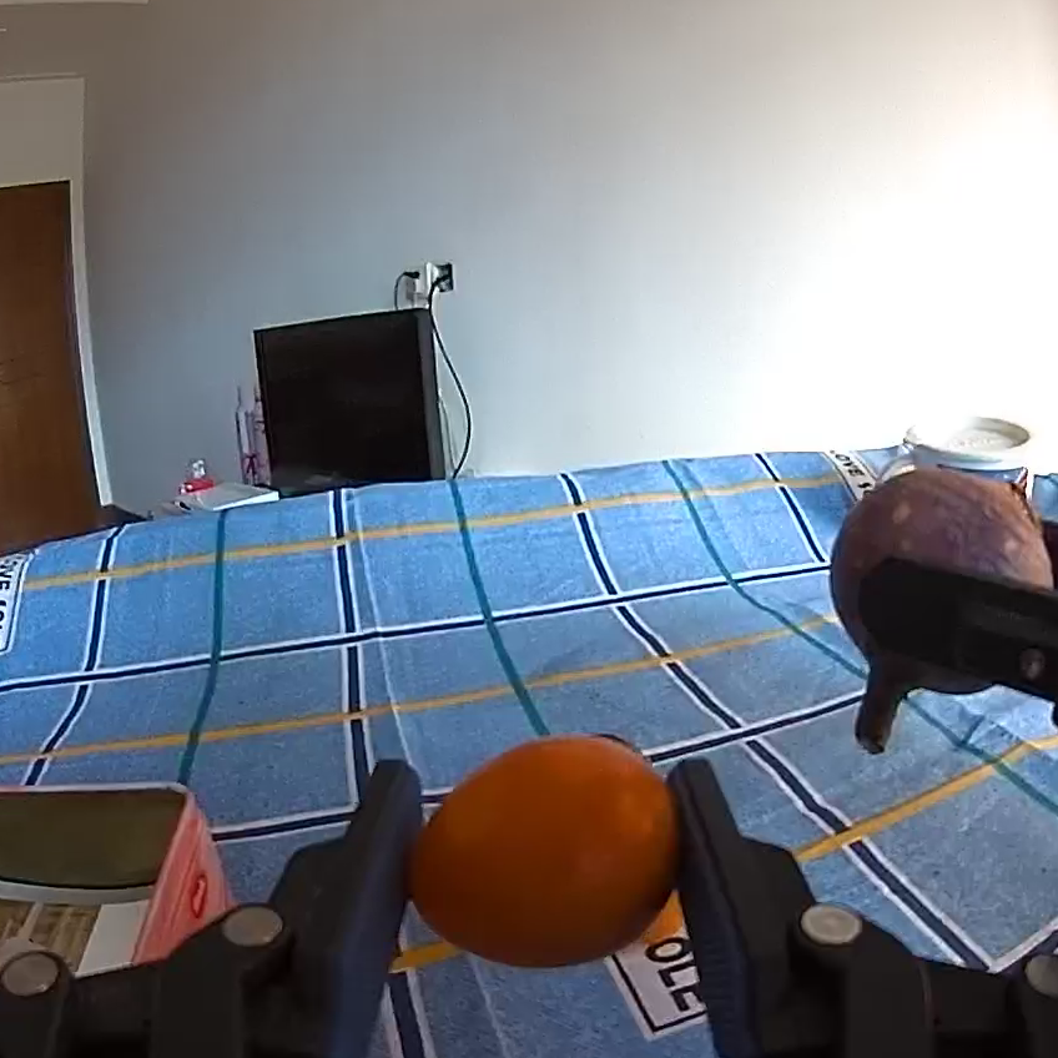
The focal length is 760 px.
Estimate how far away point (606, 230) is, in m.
1.431
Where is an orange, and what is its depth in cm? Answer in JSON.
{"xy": [545, 863], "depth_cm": 9.4}
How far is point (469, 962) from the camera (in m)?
0.198
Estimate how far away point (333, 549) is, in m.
0.458
